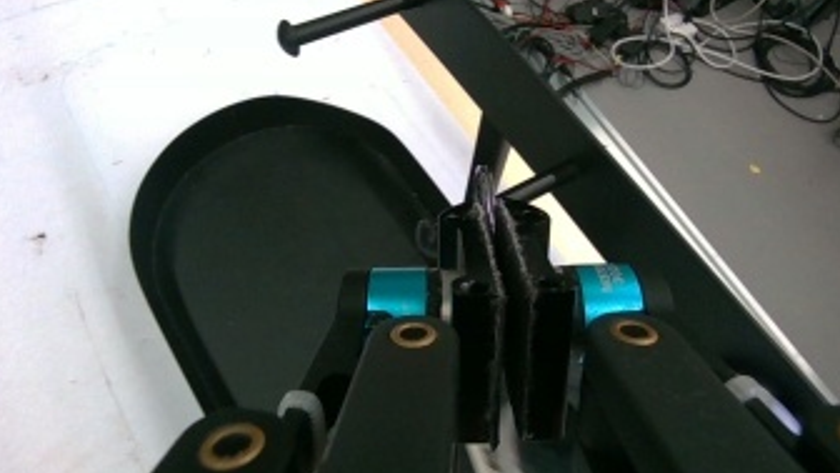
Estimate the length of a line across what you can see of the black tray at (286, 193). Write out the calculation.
True size ≈ 15.7 cm
Opposite edges: (164, 331), (378, 128)
Size in the image = √((378 - 164)² + (331 - 128)²) = 295 px
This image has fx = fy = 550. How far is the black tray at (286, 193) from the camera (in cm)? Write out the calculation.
Depth = focal length × true size / size in the image = 550 × 15.7 / 295 = 29.3 cm
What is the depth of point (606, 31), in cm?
130.2
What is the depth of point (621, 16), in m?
1.32
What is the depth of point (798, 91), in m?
1.29
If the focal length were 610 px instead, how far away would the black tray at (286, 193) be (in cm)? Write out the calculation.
Depth = focal length × true size / size in the image = 610 × 15.7 / 295 = 32.5 cm
